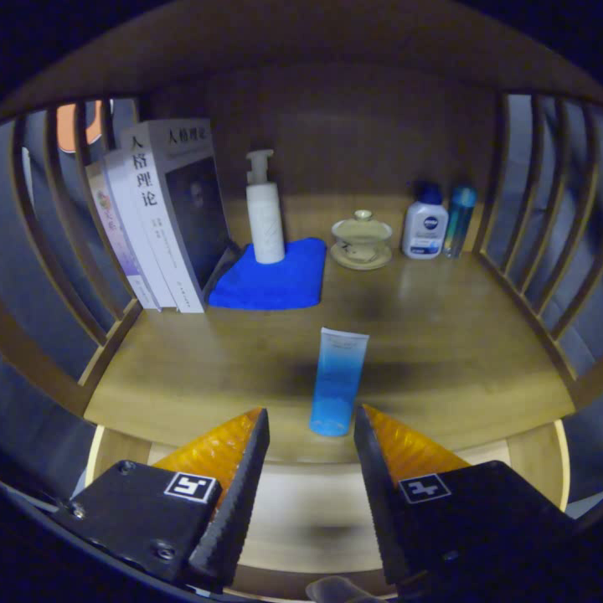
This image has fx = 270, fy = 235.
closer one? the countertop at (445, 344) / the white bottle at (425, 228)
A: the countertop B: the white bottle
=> A
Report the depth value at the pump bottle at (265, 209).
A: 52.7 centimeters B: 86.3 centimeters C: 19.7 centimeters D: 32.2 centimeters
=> D
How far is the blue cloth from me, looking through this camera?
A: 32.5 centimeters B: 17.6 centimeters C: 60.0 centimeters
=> A
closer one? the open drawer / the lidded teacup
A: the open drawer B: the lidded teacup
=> A
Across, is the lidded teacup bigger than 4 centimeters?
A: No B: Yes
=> B
